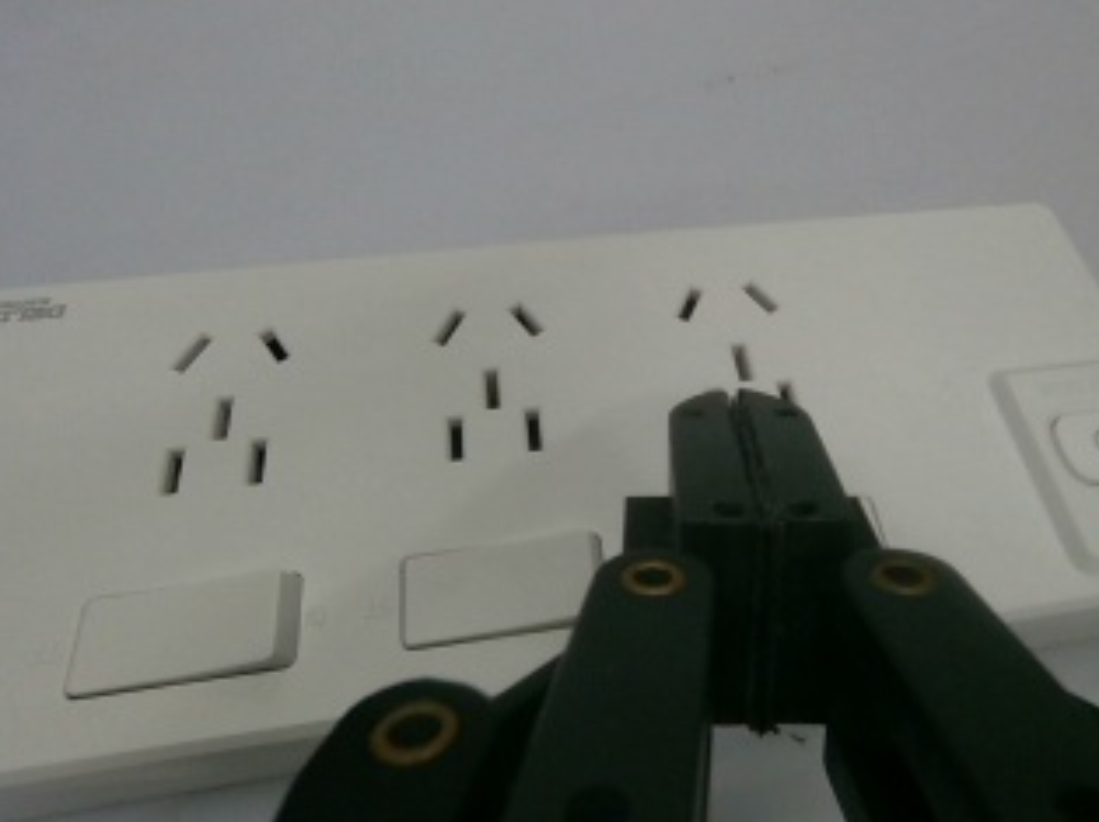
(1) Would the horizontal pixel coordinate of the centre be smaller than that of the power strip?
Solution: no
(2) In a per-half count of items, which half's total, left or right, does the power strip not add to?
Solution: right
(3) A person stands in front of the camera, facing it. Which of their hands, left or right, is farther from the switch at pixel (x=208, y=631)?
Solution: left
(4) Would nudging the camera leftward bring the switch closer to the middle of the view?
Solution: yes
